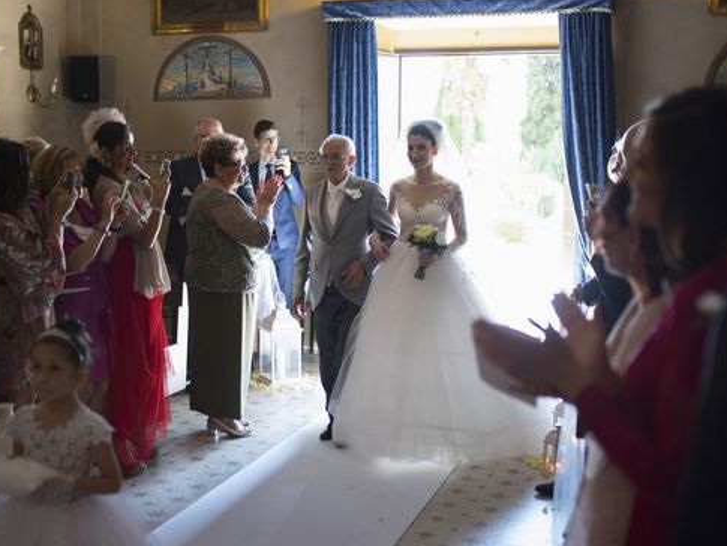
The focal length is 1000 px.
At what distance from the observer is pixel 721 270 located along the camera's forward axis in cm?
173

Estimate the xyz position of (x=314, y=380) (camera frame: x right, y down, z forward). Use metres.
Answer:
(-0.42, 0.91, 8.43)

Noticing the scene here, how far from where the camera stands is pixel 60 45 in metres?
9.90

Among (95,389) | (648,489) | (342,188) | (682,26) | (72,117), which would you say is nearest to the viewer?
(648,489)

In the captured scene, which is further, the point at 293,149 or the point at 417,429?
the point at 293,149

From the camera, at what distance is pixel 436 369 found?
6.26m

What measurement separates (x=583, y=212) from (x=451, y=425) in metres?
3.18

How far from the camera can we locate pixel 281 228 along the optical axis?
9182 mm

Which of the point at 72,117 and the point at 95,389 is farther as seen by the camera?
the point at 72,117

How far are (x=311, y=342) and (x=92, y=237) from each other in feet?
14.8

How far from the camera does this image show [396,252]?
662cm

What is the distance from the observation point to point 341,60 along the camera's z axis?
9284 mm

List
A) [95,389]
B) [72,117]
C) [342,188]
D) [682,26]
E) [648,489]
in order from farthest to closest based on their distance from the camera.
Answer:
[72,117] → [682,26] → [342,188] → [95,389] → [648,489]

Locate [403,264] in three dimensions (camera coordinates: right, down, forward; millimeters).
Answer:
(263, -54, 6528)

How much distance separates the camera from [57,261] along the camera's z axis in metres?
4.77

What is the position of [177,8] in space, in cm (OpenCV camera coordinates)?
(-186, -265, 992)

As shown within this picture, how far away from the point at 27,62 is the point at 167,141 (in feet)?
5.11

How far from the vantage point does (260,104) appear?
9.77 m

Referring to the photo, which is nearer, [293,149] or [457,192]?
[457,192]

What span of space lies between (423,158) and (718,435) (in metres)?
5.44

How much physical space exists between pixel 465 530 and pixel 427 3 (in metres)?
5.34

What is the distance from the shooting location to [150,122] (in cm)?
1014

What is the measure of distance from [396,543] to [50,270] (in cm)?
214
